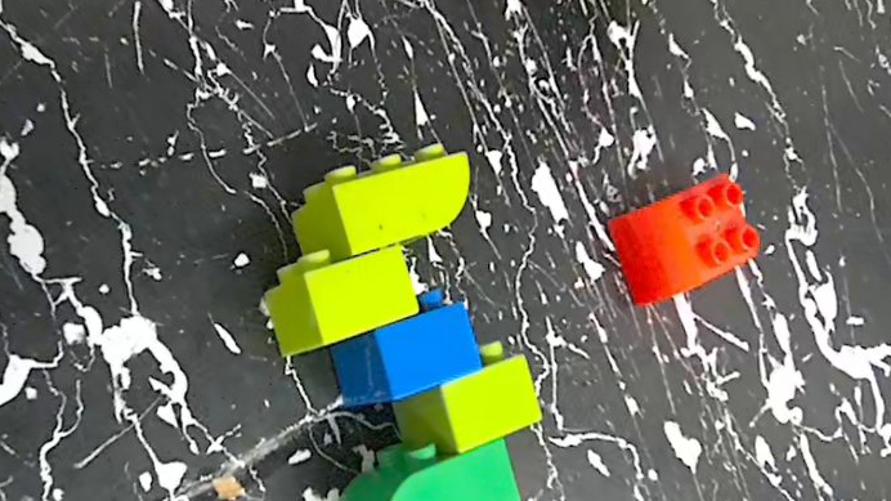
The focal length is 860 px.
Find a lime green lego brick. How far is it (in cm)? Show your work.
Pixel: (394, 204)
Edge pixels: (294, 224), (468, 182)
Span in pixels = √((468 − 294)² + (224 − 182)²) = 179 px
Physical span ≈ 5.2 cm
Depth = focal length × physical span / span in pixels = 860 × 5.2 / 179 = 25.0 cm
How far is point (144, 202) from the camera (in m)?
0.25
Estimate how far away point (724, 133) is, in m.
0.35
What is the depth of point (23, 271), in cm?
22.9
